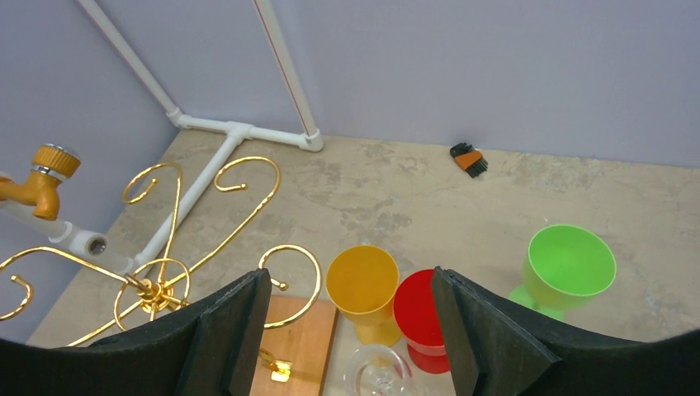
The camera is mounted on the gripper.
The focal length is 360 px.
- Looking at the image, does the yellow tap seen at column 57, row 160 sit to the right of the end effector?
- no
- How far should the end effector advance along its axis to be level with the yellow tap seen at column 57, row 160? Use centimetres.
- That'd be 21.3 centimetres.
